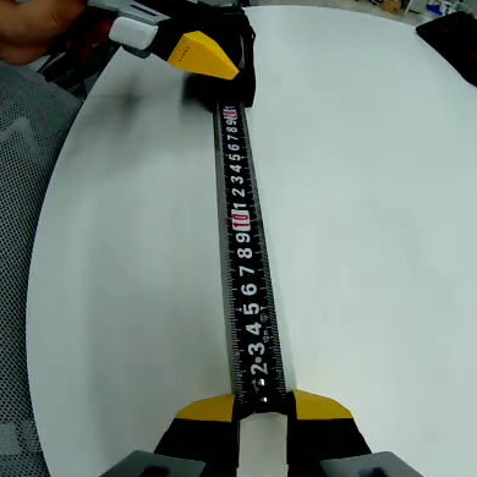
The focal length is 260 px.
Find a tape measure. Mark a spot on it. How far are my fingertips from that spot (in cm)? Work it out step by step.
Where the fingertips would meet: pixel (272, 383), depth ≈ 12.5 cm
Tape measure: pixel (257, 366), depth ≈ 11.0 cm
Forward = object depth − fingertip depth = 11.0 − 12.5 = -1.5 cm
Right of the fingertips ≈ -0.7 cm
Down from the fingertips ≈ -1.6 cm
Straight-line distance = √(forward² + right² + down²) = √((-1.5)² + (-0.7)² + (-1.6)²) = 2.3 cm
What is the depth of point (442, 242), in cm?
14.8
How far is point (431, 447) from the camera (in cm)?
10.8
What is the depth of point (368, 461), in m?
0.052
